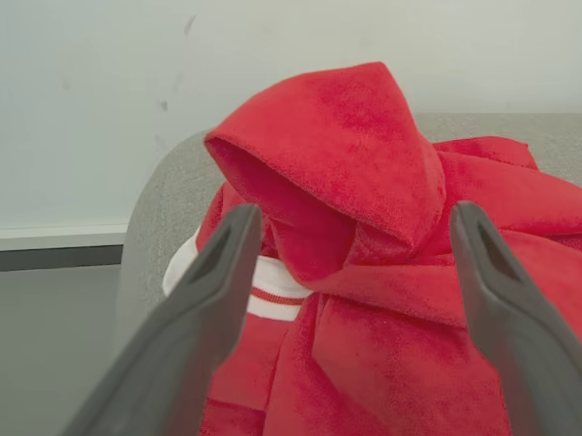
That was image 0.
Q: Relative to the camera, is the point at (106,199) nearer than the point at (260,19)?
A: No
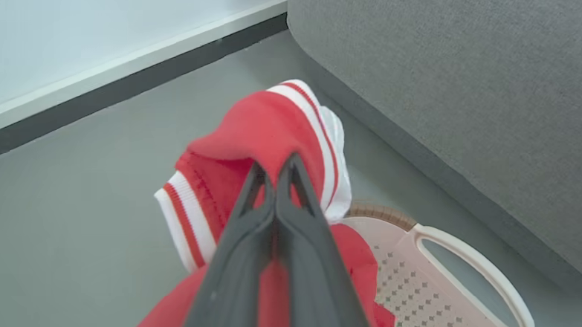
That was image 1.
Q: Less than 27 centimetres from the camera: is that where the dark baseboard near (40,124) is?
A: No
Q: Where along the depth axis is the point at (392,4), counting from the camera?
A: The camera is 36.1 centimetres from the point at (392,4).
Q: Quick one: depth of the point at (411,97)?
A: Close to 39.7 centimetres.
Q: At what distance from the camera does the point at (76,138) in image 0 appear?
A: It's 55.8 centimetres away.
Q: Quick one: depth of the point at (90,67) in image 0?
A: Maybe 49.9 centimetres.
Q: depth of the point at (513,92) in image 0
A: The depth is 52.9 centimetres.
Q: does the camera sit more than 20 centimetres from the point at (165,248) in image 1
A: Yes
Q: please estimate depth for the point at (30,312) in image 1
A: I'd say 35.8 centimetres.
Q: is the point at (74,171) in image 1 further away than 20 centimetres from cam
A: Yes
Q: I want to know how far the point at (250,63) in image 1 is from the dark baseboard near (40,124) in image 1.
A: Estimated: 33.2 centimetres.
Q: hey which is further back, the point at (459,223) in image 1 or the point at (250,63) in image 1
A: The point at (250,63) in image 1 sits farther back.
